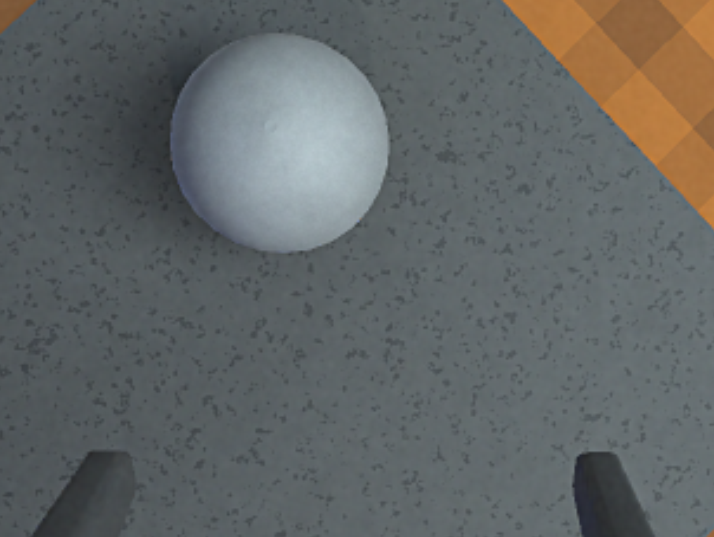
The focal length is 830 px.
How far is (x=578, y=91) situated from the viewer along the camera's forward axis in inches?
11.64

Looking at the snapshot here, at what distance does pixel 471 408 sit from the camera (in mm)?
295

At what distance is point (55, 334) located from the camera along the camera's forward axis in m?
0.295

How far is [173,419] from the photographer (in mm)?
295

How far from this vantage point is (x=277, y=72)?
23.3 cm

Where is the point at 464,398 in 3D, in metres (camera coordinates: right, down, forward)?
(0.039, 0.047, 0.295)

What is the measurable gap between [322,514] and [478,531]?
56 mm

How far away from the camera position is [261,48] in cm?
23.9

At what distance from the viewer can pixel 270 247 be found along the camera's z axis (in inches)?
9.96

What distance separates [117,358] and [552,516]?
0.164 metres

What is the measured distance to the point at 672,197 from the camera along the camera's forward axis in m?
0.295

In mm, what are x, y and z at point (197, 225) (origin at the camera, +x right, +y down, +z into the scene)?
(-55, -15, 295)
